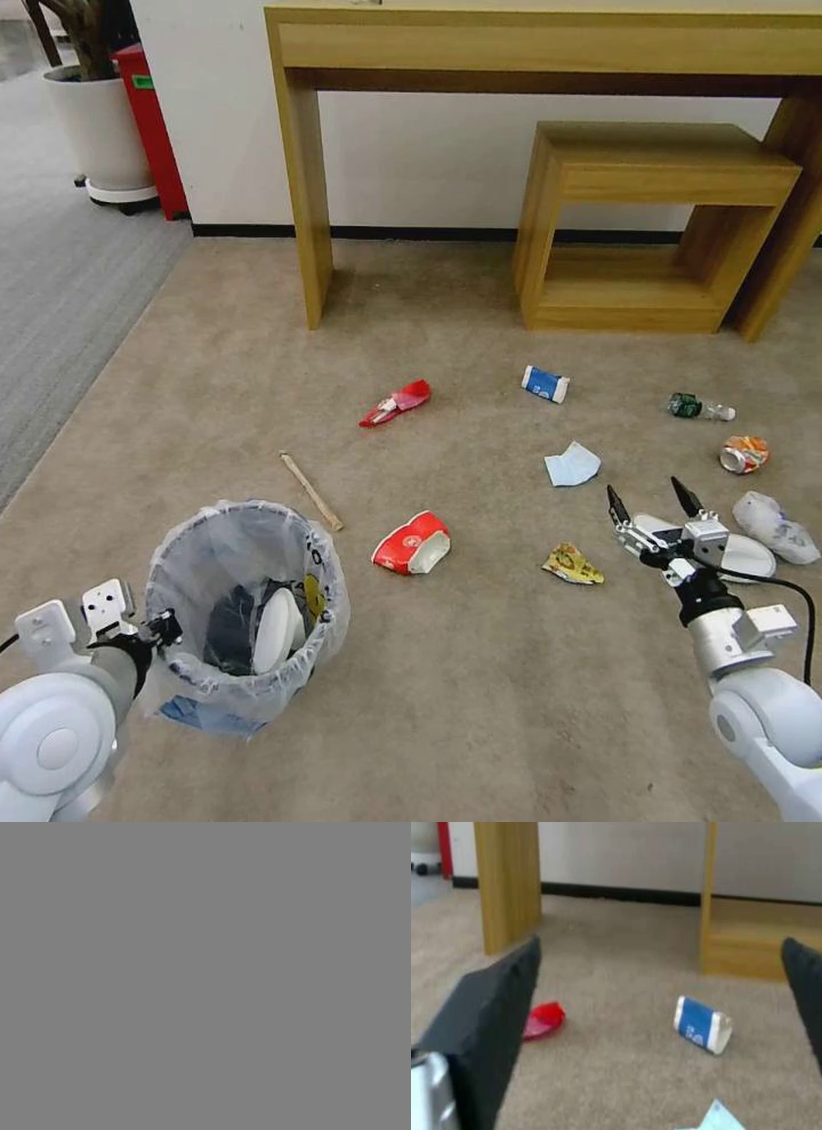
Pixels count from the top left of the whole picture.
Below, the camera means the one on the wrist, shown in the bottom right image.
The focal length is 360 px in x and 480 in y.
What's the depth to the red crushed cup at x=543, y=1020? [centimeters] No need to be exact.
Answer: Around 78 centimeters.
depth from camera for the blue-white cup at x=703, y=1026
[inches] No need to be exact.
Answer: Its depth is about 30 inches.
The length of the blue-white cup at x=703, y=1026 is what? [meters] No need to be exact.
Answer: around 0.13 meters
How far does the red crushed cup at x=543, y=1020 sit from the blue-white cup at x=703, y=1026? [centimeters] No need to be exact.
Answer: Close to 35 centimeters.
